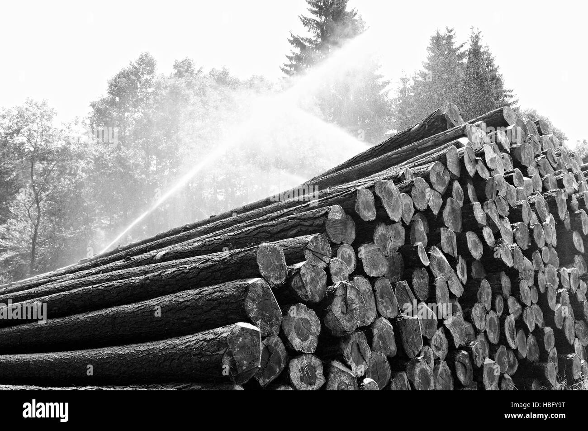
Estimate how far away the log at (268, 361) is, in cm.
302.1
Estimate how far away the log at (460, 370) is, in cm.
440.6
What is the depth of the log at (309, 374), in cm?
318.4
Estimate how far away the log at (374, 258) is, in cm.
396.3
